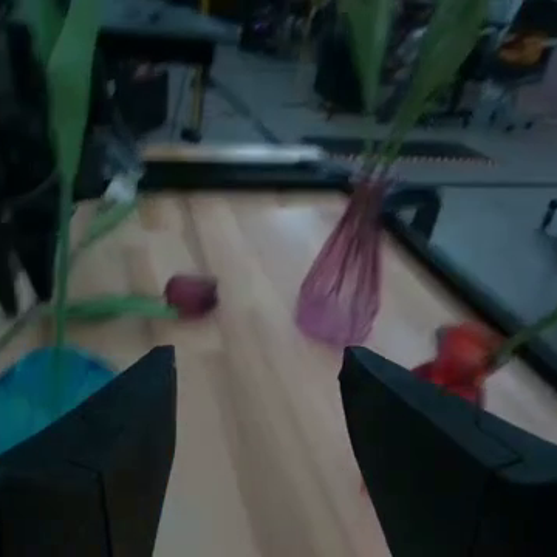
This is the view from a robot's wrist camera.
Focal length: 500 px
Which way should I slide the picture under the crop box to centre the blue vase, right or left? -> Right
If a rail moved the gripper sideways until it reached the blue vase, would it carry the gripper right or left in the camera image? -> Left
